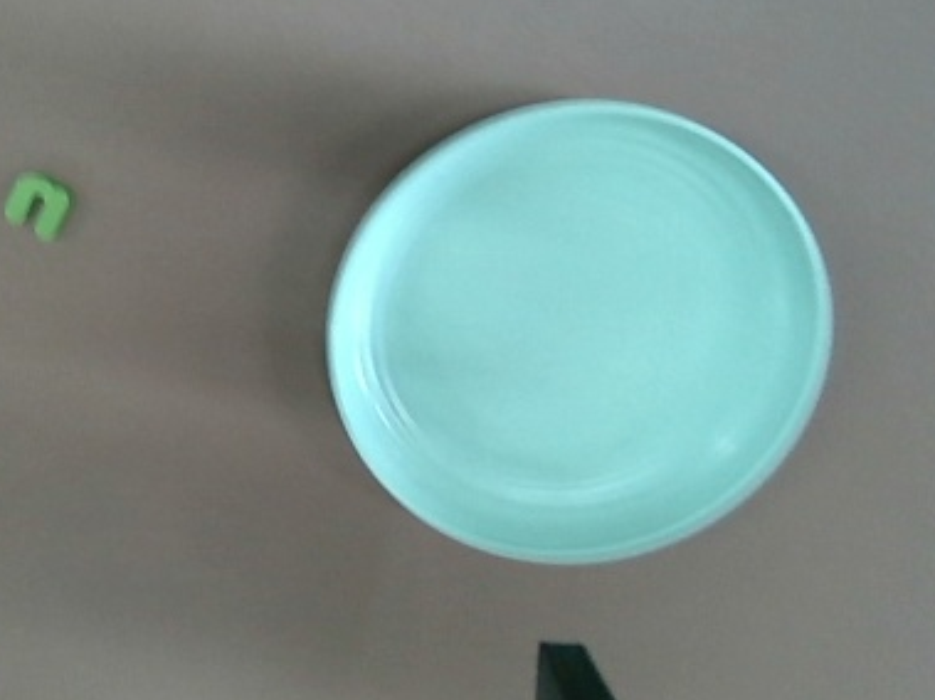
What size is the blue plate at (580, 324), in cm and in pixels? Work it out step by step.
True span ≈ 19.7 cm
Opposite edges: (329, 331), (830, 331)
Apparent span = 830 - 329 = 501 px
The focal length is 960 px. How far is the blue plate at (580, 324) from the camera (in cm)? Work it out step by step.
Depth = focal length × true span / apparent span = 960 × 19.7 / 501 = 37.7 cm
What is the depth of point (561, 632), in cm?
45.8
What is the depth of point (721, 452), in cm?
40.4
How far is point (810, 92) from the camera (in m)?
0.367
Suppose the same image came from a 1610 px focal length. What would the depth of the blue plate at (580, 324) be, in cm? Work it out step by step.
Depth = focal length × true span / apparent span = 1610 × 19.7 / 501 = 63.3 cm
